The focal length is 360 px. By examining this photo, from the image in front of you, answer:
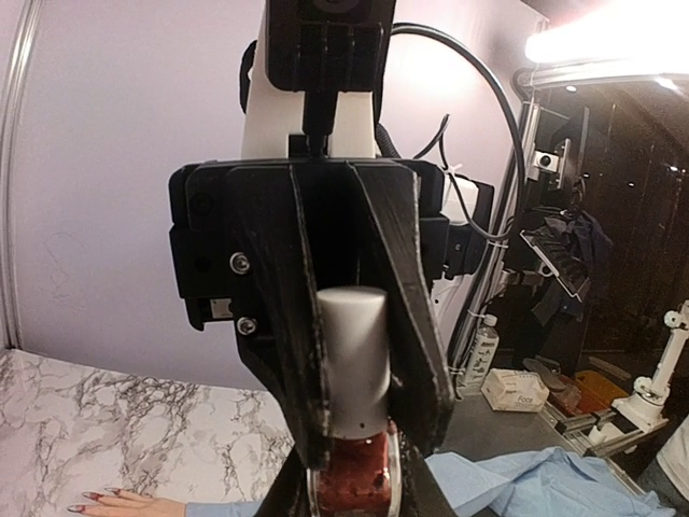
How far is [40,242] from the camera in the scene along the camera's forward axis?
1.710 ft

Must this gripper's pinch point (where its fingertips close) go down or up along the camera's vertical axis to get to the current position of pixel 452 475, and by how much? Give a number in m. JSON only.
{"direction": "down", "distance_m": 0.246}

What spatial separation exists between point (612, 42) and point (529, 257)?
0.504 meters

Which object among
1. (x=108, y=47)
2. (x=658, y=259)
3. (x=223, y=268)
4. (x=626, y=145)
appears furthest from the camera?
(x=658, y=259)

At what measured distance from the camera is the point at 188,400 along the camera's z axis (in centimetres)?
57.8

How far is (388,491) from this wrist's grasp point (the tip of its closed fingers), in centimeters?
2.9

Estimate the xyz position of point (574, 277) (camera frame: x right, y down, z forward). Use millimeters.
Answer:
(503, 27, 716)

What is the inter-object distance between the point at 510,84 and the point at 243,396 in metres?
0.833

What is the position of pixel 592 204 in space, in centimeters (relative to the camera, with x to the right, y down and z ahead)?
(220.4, -55.8, 279.2)

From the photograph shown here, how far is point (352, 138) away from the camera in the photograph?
0.443 ft

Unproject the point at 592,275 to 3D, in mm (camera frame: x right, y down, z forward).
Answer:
(1023, 42, 1311)

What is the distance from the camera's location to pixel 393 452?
0.232 feet

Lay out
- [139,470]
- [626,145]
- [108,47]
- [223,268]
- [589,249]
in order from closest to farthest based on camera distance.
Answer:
1. [223,268]
2. [139,470]
3. [108,47]
4. [589,249]
5. [626,145]

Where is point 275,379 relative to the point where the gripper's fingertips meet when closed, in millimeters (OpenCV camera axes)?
(-23, -20, 6)

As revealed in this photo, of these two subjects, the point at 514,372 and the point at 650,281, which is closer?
the point at 514,372

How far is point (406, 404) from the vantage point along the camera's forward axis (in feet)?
0.211

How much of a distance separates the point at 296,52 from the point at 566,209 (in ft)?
2.235

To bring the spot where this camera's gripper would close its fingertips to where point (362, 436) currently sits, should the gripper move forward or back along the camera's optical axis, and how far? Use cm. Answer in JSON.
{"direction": "back", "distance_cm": 2.6}

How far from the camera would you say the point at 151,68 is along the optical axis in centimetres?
49.5

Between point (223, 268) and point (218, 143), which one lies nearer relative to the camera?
point (223, 268)

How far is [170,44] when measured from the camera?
49.0 cm

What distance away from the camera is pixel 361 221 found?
0.087 meters

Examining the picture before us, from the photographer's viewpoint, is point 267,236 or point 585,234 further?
point 585,234

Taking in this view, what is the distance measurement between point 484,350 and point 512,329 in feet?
2.160

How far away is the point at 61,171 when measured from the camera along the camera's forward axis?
1.643ft

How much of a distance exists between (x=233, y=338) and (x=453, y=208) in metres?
0.490

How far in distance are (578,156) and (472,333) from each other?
46.1 centimetres
